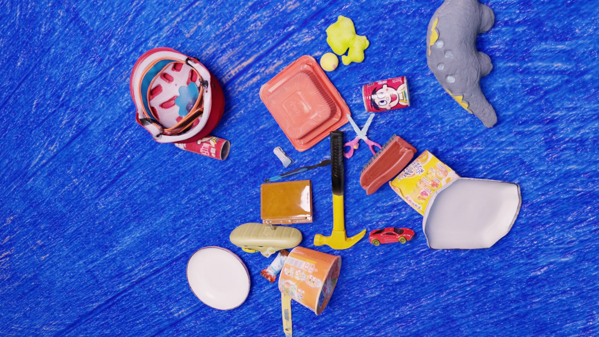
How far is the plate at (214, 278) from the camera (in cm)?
119.1
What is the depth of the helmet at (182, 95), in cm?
102.9
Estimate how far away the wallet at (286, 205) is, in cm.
106.2
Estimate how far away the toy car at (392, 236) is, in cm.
101.4
